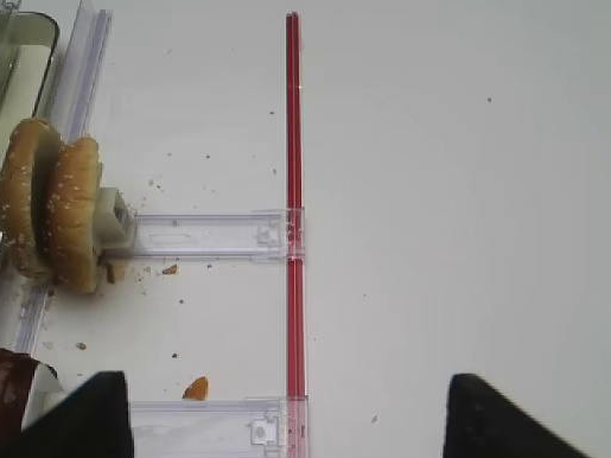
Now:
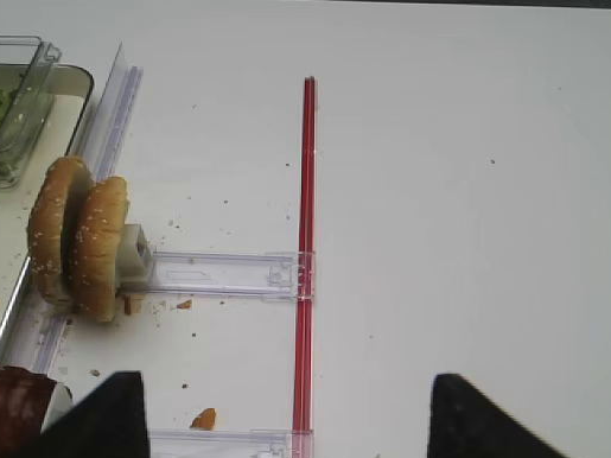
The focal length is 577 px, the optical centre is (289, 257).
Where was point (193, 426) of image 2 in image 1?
[185, 397]
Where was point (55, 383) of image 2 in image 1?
[37, 364]
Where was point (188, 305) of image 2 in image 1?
[173, 270]
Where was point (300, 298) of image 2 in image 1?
[290, 258]
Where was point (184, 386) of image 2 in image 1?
[174, 356]
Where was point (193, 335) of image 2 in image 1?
[181, 301]
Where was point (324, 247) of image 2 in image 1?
[314, 202]
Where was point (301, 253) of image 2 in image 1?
[290, 209]
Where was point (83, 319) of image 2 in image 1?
[65, 291]
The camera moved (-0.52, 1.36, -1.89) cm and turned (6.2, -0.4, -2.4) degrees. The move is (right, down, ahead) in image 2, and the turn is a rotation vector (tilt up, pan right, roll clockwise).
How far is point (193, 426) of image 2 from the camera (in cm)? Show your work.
Match in image 1: (185, 397)
Lens distortion: small
Without the rotation = (185, 397) rotated by (-6.2, 0.4, 2.4) degrees = (179, 460)
Shift in y = 460 - 426 = 34 px
Pixels from centre = 460 - 257 = 203 px
Depth = (focal length * move down - pixels from centre * move ahead) / shift = (577 * 1.36 - 203 * (-1.89)) / 34 = (784.72 - (-383.67)) / 34 = 1168.39 / 34 = 34.4 cm
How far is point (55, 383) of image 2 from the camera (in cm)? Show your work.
Match in image 1: (37, 364)
Lens distortion: small
Without the rotation = (37, 364) rotated by (-6.2, 0.4, 2.4) degrees = (30, 419)
Shift in y = 419 - 383 = 36 px
Pixels from centre = 419 - 257 = 162 px
Depth = (focal length * move down - pixels from centre * move ahead) / shift = (577 * 1.36 - 162 * (-1.89)) / 36 = (784.72 - (-306.18)) / 36 = 1090.9 / 36 = 30.3 cm
